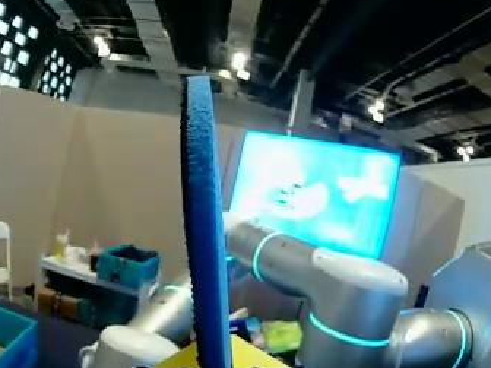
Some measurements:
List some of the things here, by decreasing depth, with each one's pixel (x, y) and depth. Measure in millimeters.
large display screen: [335, 196]; 1771 mm
brown cardboard box: [50, 301]; 1747 mm
blue plastic bin: [129, 266]; 1737 mm

